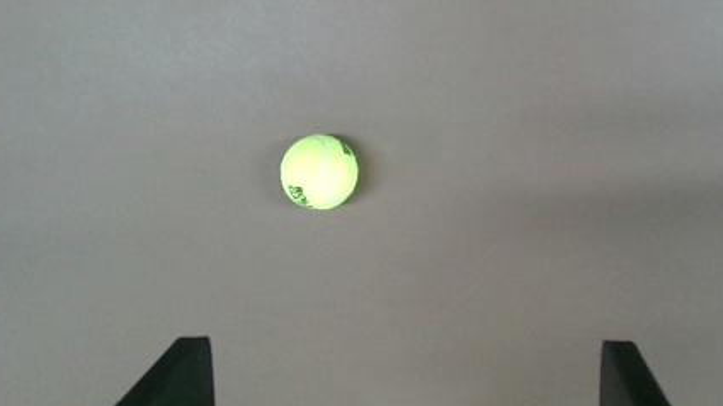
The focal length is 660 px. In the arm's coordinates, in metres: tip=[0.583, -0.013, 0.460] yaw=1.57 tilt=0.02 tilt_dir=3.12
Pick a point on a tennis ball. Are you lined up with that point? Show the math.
Tennis ball: at (318, 169)
Where the gripper would land: (437, 163)
Error right in the picture ≈ -0.103 m
Error up in the picture ≈ 0.003 m
Picture right, in the arm's axes = (cos(yaw), sin(yaw)) = (cos(1.57), sin(1.57)) = (0.001, 1.000)
Picture up, in the arm's axes = (-sin(yaw), cos(yaw)) = (-1.000, 0.001)
Move = error right * picture right + error up * picture up = -0.103 * (0.001, 1.000) + 0.003 * (-1.000, 0.001) = (-0.003, -0.103) m
Target = tip + move = (0.583, -0.013) + (-0.003, -0.103) = (0.580, -0.116) m
Distance to move = sqrt((-0.003)^2 + (-0.103)^2) = 0.103 m
Lined up (within 0.02 m)? 0.103 >= 0.02, so no
